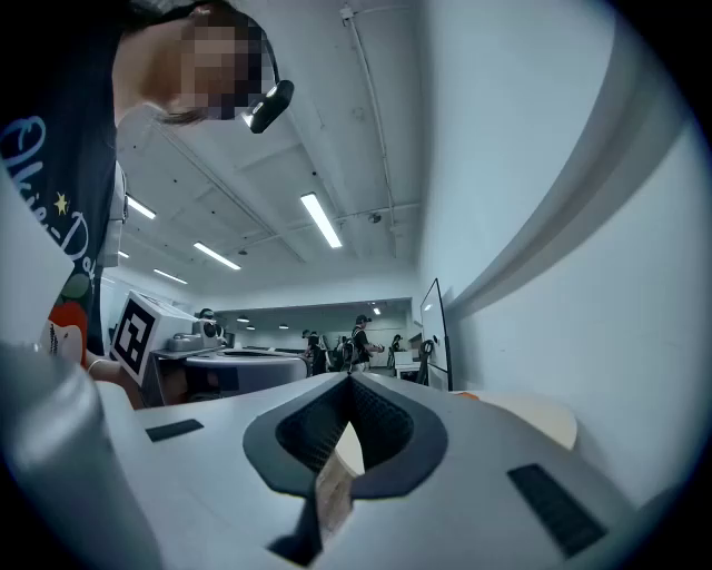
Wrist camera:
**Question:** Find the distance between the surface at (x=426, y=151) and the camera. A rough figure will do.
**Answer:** 1.5 metres.

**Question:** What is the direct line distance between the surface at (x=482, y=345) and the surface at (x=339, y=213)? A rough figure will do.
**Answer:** 2.7 metres.

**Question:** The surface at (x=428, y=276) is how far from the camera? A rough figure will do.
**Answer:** 2.4 metres.

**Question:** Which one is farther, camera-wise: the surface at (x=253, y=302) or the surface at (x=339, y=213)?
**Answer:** The surface at (x=253, y=302).

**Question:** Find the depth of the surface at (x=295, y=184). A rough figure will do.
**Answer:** 2.3 metres.

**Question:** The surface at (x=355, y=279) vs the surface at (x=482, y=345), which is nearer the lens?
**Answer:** The surface at (x=482, y=345).

